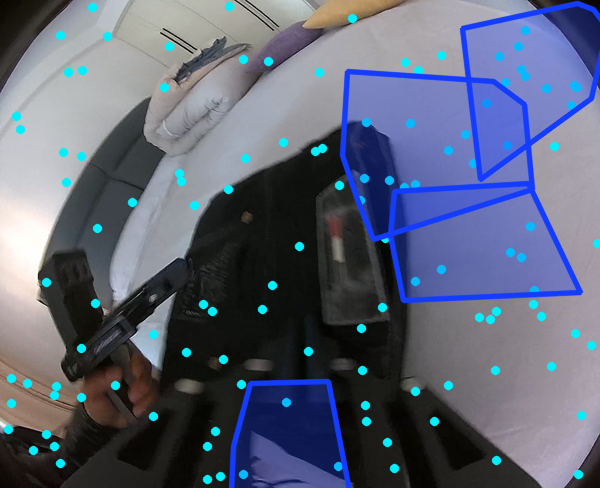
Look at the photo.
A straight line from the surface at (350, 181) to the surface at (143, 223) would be 138.6 centimeters long.
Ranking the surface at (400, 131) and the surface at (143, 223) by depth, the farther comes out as the surface at (143, 223).
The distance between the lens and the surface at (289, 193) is 18.5 centimeters.
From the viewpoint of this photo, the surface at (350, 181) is 13.7 centimeters away.
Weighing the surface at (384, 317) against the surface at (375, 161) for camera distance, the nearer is the surface at (384, 317).
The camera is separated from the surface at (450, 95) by 16.0 centimeters.
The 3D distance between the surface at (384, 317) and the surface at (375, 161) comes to 10.2 centimeters.
